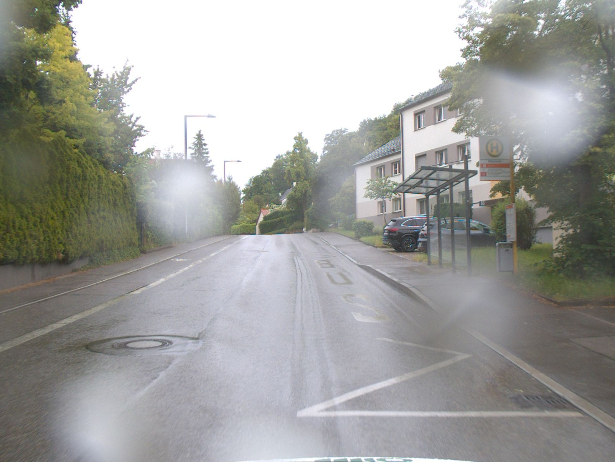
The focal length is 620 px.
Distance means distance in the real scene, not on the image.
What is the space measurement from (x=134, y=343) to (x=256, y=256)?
62.0ft

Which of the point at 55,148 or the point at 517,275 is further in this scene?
the point at 55,148

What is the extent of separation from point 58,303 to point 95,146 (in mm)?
14745

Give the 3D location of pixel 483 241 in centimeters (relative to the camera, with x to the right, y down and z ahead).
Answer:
(703, 42, 2456)

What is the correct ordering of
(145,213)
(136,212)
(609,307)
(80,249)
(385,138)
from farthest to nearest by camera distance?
(385,138), (145,213), (136,212), (80,249), (609,307)

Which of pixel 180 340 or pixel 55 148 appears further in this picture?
pixel 55 148

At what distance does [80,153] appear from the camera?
1897 centimetres

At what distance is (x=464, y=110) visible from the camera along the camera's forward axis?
16.8 meters

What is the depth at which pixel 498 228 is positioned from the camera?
73.6ft

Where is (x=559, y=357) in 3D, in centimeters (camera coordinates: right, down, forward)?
(290, 139, 704)

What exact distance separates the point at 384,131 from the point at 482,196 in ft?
95.0

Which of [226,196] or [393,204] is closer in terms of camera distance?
[393,204]

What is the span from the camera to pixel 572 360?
6773mm

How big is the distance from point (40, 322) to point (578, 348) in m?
7.87

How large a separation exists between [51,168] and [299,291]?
751cm

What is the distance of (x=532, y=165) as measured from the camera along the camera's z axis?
46.4 feet

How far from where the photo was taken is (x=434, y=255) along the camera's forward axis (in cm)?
2155

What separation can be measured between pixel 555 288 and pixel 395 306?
3162mm

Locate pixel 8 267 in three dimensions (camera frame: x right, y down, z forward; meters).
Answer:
(-6.90, 0.80, 14.63)

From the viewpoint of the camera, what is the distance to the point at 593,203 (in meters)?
12.6

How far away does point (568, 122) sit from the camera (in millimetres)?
11028

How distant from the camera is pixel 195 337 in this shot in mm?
8583

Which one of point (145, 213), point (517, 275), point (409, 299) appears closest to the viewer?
point (409, 299)
